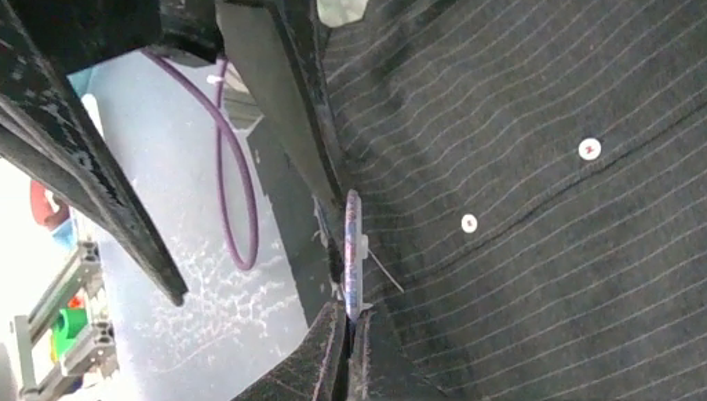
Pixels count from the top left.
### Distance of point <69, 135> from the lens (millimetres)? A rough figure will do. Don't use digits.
One hundred thirty-three millimetres

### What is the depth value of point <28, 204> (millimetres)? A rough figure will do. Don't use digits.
Two thousand six hundred eighteen millimetres

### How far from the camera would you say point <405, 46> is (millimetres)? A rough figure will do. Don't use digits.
Four hundred ten millimetres

